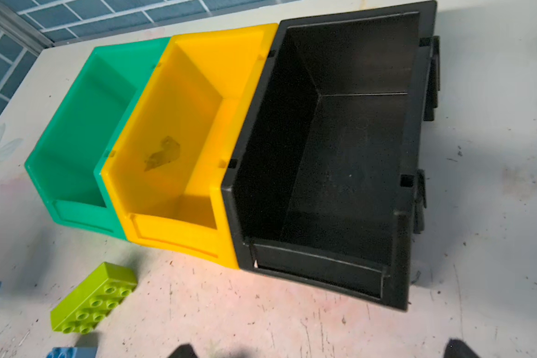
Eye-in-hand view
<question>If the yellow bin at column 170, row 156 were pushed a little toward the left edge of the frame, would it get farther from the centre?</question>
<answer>yes</answer>
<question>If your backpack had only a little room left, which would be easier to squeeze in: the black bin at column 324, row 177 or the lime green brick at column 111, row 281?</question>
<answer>the lime green brick</answer>
